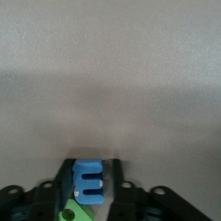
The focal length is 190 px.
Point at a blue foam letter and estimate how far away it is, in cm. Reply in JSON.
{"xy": [89, 181], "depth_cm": 14.6}
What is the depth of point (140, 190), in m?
0.119
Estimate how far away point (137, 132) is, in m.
0.149
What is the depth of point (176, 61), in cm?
14.0
